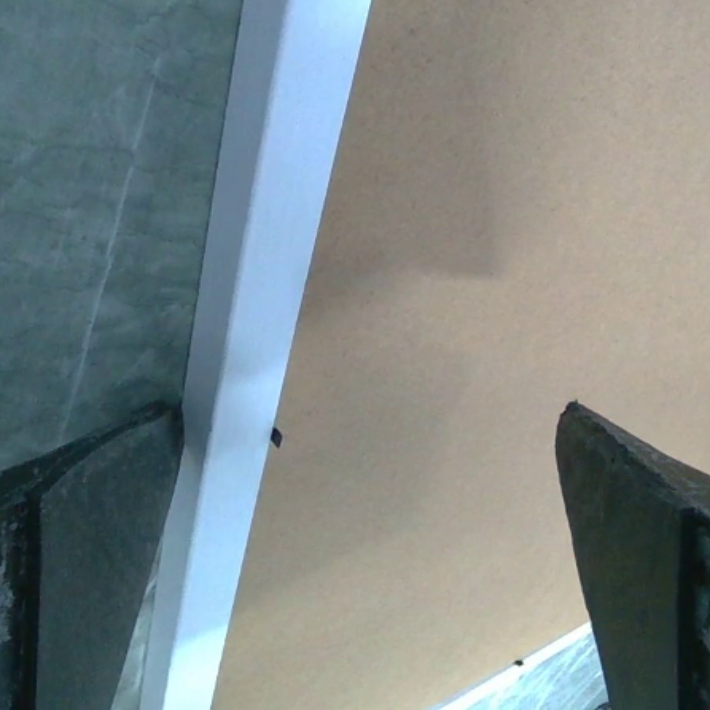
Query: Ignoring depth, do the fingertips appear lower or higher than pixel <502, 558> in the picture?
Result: higher
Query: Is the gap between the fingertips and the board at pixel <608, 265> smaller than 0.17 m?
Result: yes
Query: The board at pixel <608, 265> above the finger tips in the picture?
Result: yes
